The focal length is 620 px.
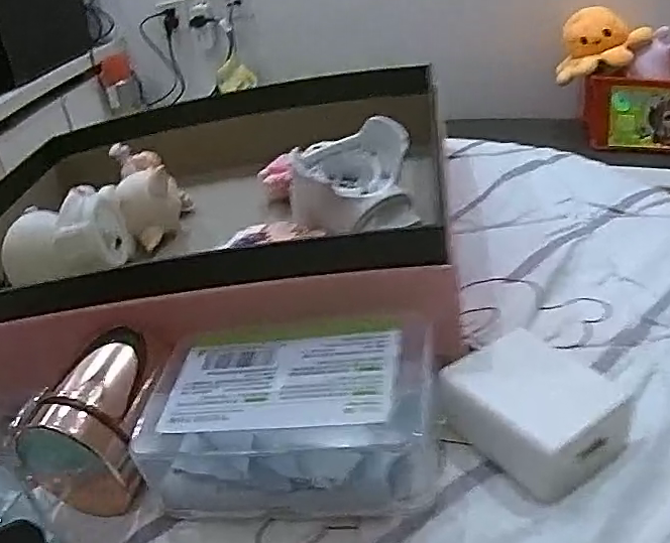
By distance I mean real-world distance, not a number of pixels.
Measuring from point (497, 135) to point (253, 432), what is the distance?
4.001ft

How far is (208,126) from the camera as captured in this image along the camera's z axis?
0.419 m

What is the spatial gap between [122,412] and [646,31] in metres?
1.231

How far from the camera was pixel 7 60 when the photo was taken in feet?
3.923

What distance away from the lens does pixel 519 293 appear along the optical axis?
9.79 inches

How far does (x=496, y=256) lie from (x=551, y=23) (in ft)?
3.900

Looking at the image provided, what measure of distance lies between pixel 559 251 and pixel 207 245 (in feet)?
0.594

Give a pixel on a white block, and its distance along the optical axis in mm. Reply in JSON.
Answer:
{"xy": [543, 413], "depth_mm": 166}

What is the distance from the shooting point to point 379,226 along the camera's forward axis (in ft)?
0.877

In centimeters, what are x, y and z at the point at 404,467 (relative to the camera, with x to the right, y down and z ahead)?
(1.8, 5.2, 16.0)

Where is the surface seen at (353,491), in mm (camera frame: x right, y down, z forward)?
(5, 59, 161)

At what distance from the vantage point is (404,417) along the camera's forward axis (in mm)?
162

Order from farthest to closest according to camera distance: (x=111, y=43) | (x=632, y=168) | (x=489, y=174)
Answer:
(x=111, y=43)
(x=632, y=168)
(x=489, y=174)

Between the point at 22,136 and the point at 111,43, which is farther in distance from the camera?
the point at 111,43

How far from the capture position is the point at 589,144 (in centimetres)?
118.3

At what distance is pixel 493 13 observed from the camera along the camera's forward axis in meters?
1.273

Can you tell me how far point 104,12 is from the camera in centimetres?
145.3

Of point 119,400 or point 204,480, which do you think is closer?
point 204,480
